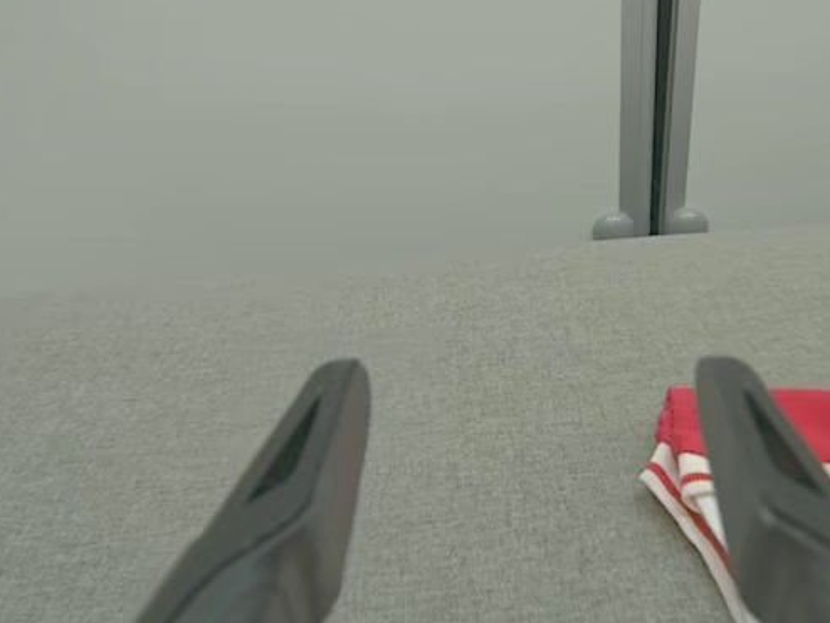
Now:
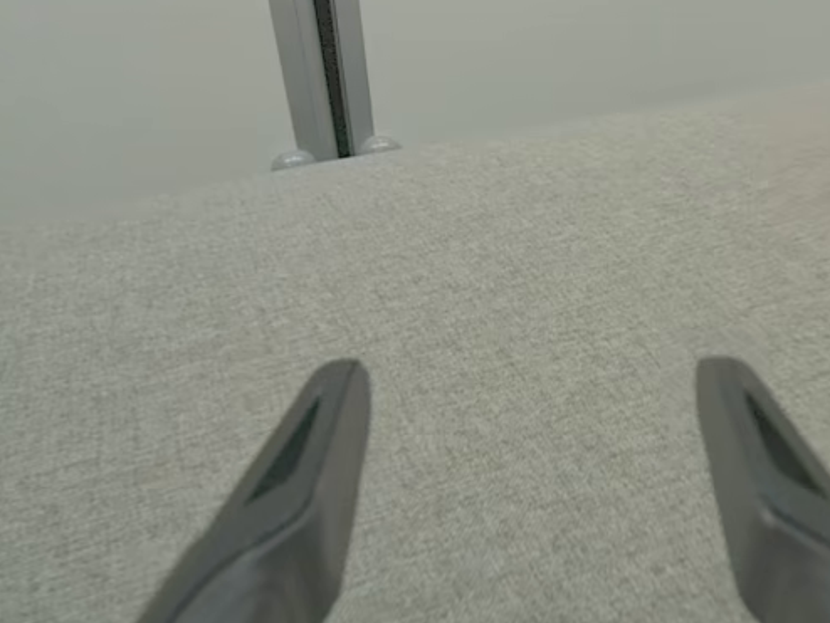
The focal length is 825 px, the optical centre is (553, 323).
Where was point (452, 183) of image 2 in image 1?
[793, 266]
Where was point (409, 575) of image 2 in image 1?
hidden
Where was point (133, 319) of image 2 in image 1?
[580, 333]
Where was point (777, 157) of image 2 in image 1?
out of view
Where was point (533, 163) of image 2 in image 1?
out of view
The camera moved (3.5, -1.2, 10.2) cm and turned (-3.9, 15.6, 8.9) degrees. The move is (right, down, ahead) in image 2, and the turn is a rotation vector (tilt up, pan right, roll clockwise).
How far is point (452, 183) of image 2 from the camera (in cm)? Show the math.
Same point in image 1: (793, 266)
Lens distortion: small
With the camera's turn undone = (793, 266) rotated by (3.9, -15.6, -8.9) degrees = (548, 194)
Disparity in x = 548 - 452 = 96 px
Pixels from centre = 548 - 553 = -5 px
Depth = (focal length · move right - pixels from centre · move ahead) / disparity = (825 · 3.5 - (-5) · 10.2) / 96 = (2887.5 - (-51)) / 96 = 2938.5 / 96 = 30.6 cm
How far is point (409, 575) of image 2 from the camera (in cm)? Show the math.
Same point in image 1: hidden, so can't triangulate
Depth by eye ≈ 15.2 cm
